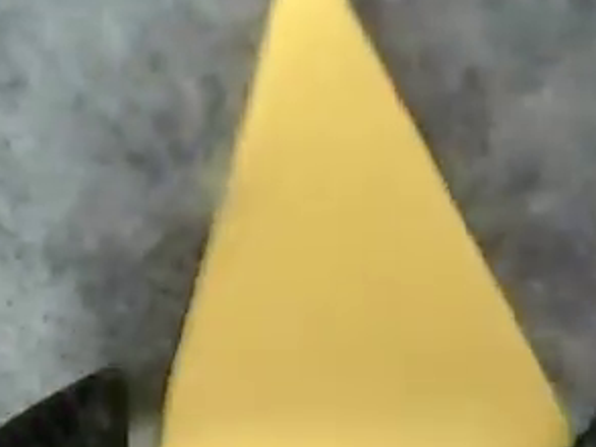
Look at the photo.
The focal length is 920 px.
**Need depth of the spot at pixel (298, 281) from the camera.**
4.0 inches

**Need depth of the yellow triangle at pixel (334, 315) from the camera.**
4.1 inches

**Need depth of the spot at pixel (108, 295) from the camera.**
4.3 inches

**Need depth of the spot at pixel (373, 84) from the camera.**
3.7 inches

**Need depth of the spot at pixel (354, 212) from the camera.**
3.9 inches

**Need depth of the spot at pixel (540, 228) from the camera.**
4.3 inches

